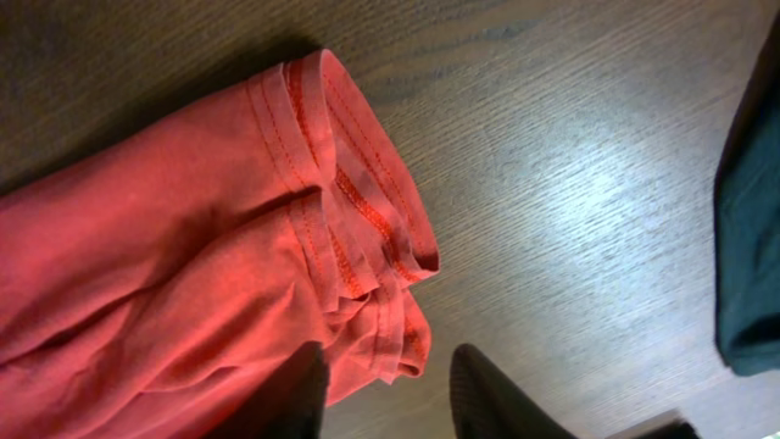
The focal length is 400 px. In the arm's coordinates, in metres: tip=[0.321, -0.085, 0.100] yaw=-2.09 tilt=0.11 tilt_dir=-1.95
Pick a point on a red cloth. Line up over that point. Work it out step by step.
Red cloth: at (226, 243)
Where the gripper would land: (365, 209)
Offset right in the image: about -0.058 m
Offset up in the image: about -0.005 m
Image right, in the arm's axes = (cos(yaw), sin(yaw)) = (cos(-2.09), sin(-2.09)) = (-0.496, -0.868)
Image up, in the arm's axes = (-sin(yaw), cos(yaw)) = (0.868, -0.496)
Move = offset right * image right + offset up * image up = -0.058 * (-0.496, -0.868) + (-0.005) * (0.868, -0.496) = (0.024, 0.053) m
New position = tip + move = (0.321, -0.085) + (0.024, 0.053) = (0.345, -0.032) m
Distance to move = sqrt(0.024^2 + 0.053^2) = 0.058 m
Lined up to begin with (within 0.02 m)? 0.058 >= 0.02, so no
